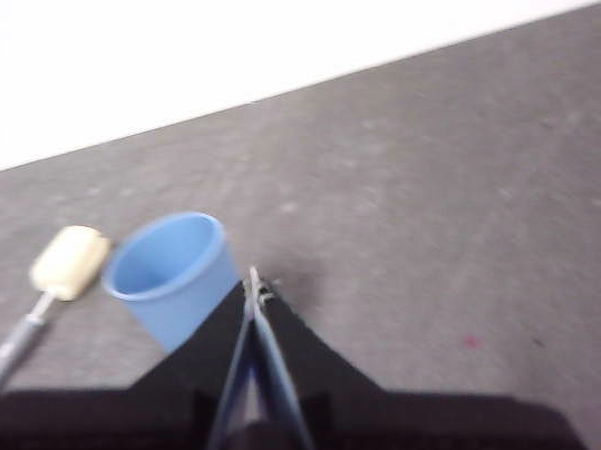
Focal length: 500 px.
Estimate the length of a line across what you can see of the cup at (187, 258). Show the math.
Actual size ≈ 7.5 cm
Endpoints: (133, 312), (221, 226)
Size in pixels = √((221 - 133)² + (312 - 226)²) = 123 px
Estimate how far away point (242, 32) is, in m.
0.743
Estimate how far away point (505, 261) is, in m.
0.352
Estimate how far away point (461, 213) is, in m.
0.409
